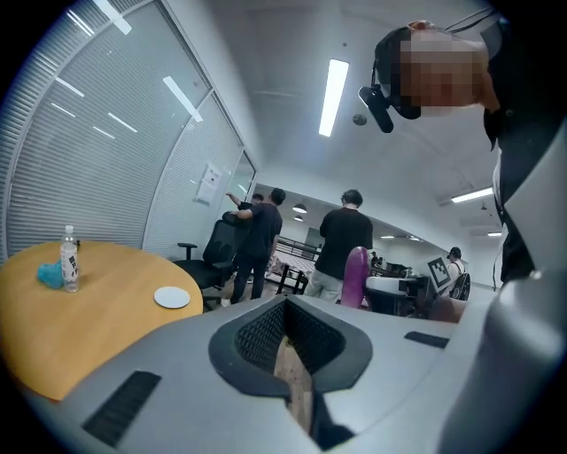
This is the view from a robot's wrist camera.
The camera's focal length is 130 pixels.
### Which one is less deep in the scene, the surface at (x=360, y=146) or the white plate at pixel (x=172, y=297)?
the white plate at pixel (x=172, y=297)

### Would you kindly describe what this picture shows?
A wide-angle view of an office-like room with a wooden-topped table at left, several people standing in the background, a person with a blurred face leaning in at upper right, and gripper parts in the foreground.

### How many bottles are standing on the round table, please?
Just one bottle.

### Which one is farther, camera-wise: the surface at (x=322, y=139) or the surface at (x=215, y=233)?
the surface at (x=322, y=139)

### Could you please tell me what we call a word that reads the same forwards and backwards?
A palindrome.

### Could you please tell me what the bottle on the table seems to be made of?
It seems to be made of clear plastic.

